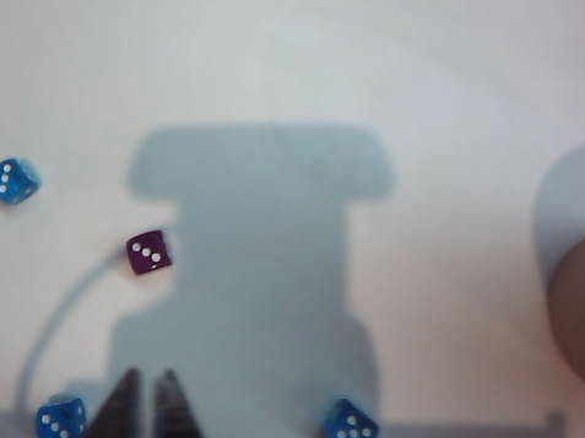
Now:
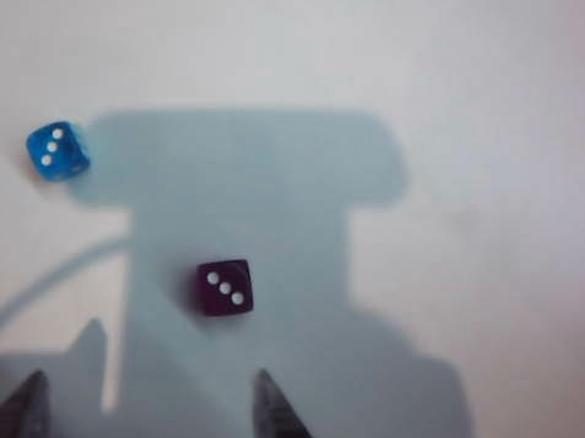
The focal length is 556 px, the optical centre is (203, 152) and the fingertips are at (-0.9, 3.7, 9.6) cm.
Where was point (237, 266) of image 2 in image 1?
[154, 236]
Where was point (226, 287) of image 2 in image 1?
[146, 251]
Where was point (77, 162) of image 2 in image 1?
[27, 186]
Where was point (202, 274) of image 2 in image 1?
[130, 245]
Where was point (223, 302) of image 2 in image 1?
[146, 262]
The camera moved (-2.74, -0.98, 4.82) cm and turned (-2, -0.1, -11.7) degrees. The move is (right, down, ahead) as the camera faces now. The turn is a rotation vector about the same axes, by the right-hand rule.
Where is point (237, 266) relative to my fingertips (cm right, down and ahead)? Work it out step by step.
Same point in image 1: (154, 236)
Lens distortion: small
Without the rotation = (154, 236) rotated by (2, 0.1, 11.7) degrees = (141, 205)
Parallax in x = 141 - 237 = -96 px
Pixels from centre = 141 - 203 = -62 px
Depth = (focal length * move right - pixels from centre * move ahead) / parallax = (556 * (-2.74) - (-62) * 4.82) / (-96) = (-1523.44 - (-298.84)) / (-96) = -1224.6 / (-96) = 12.8 cm
Right of the camera = (x - centre x) * depth / focal length = (237 - 203) * 12.8 / 556 = 0.8 cm
Down from the camera = (y - centre y) * depth / focal length = (266 - 152) * 12.8 / 556 = 2.6 cm
Offset = (right, down, depth) - fingertips = (0.8, 2.6, 12.8) - (-0.9, 3.7, 9.6) = (1.7, -1.1, 3.2) cm
Is that point where the fingertips would close? no
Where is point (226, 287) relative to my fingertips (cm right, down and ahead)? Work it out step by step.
Same point in image 1: (146, 251)
Lens distortion: small
Without the rotation = (146, 251) rotated by (2, 0.1, 11.7) degrees = (130, 218)
Parallax in x = 130 - 226 = -96 px
Pixels from centre = 130 - 203 = -73 px
Depth = (focal length * move right - pixels from centre * move ahead) / parallax = (556 * (-2.74) - (-73) * 4.82) / (-96) = (-1523.44 - (-351.86)) / (-96) = -1171.58 / (-96) = 12.2 cm
Right of the camera = (x - centre x) * depth / focal length = (226 - 203) * 12.2 / 556 = 0.5 cm
Down from the camera = (y - centre y) * depth / focal length = (287 - 152) * 12.2 / 556 = 3.0 cm
Offset = (right, down, depth) - fingertips = (0.5, 3.0, 12.2) - (-0.9, 3.7, 9.6) = (1.4, -0.7, 2.6) cm
Is that point where the fingertips would close? no
